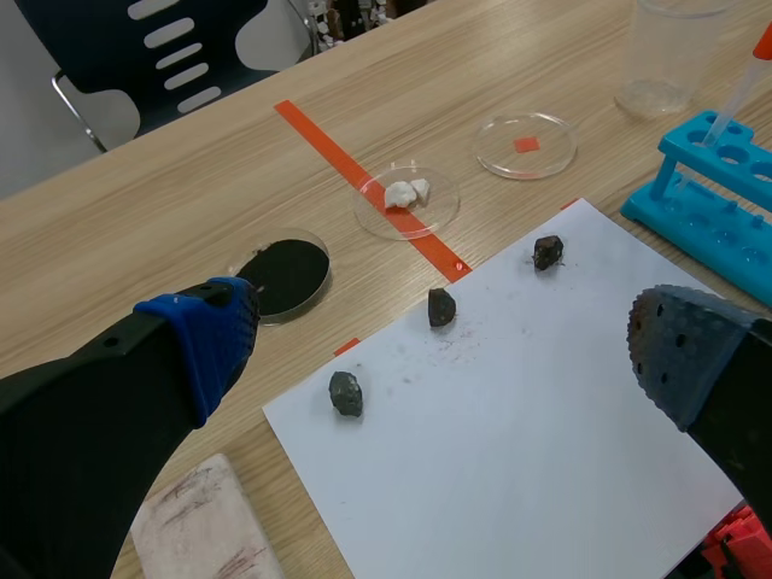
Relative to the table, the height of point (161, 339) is 0.223 meters.
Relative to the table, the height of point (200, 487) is 0.015 meters.
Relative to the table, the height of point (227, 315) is 0.211 meters.
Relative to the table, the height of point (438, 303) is 0.020 meters.
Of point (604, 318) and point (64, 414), point (64, 414) is higher.
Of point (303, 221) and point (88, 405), point (303, 221) is lower.
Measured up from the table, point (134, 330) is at 0.226 meters.
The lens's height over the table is 0.288 meters.
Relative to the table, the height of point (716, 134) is 0.080 meters.
